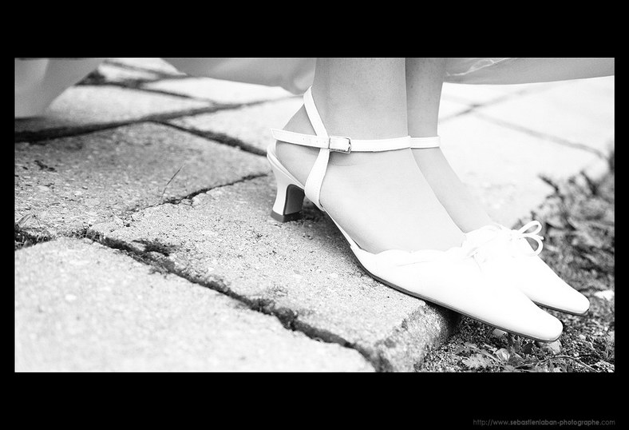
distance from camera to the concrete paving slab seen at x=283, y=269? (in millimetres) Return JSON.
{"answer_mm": 651}
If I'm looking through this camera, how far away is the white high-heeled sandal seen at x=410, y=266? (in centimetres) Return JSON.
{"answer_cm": 64.3}
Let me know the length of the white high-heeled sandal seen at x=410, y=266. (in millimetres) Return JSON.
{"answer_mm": 238}
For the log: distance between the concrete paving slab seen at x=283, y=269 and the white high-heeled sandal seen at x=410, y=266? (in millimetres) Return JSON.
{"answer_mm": 89}
